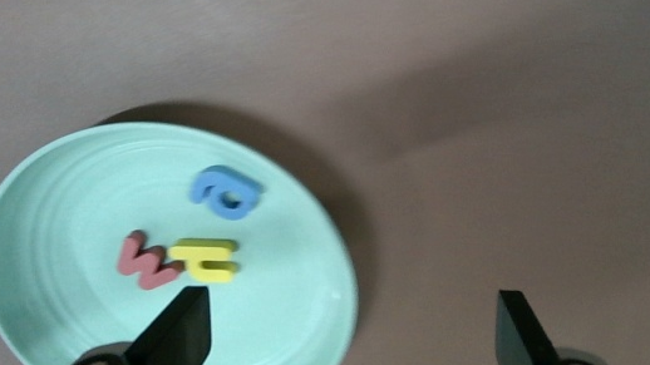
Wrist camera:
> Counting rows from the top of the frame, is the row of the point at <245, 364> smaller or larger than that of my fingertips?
The row number is larger for the point at <245, 364>.
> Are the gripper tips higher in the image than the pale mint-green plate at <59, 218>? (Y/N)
N.
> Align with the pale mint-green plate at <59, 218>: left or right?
Left, that's it.
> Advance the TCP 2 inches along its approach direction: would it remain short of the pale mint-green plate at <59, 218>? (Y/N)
Y.
